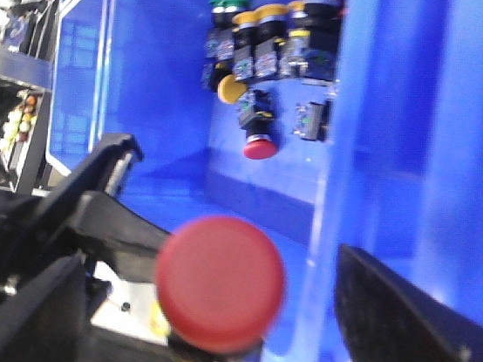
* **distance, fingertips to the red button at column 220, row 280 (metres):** 0.004
